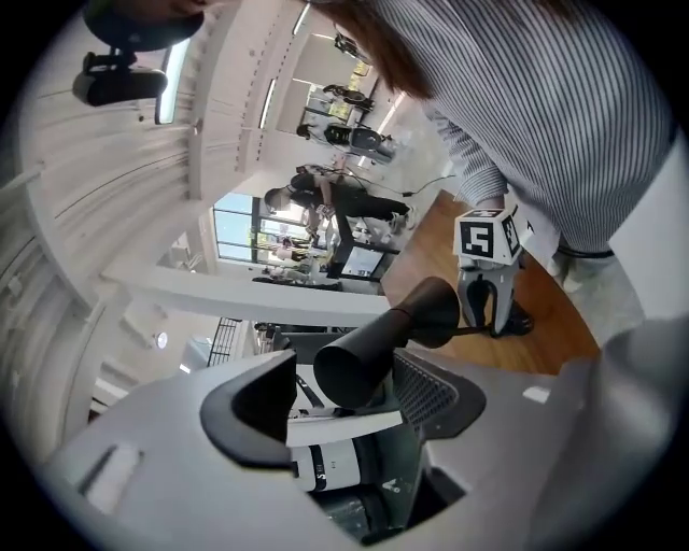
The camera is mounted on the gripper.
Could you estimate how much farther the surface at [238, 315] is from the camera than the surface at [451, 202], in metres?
0.49 meters.

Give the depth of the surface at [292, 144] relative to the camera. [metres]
4.59 meters.

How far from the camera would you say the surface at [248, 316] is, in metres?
1.07 meters.

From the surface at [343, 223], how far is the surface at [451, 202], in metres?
1.24 meters.

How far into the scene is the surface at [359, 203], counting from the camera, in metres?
1.80 meters.

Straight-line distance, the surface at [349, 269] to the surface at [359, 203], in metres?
0.78 meters.

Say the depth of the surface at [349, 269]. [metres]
1.83 meters.

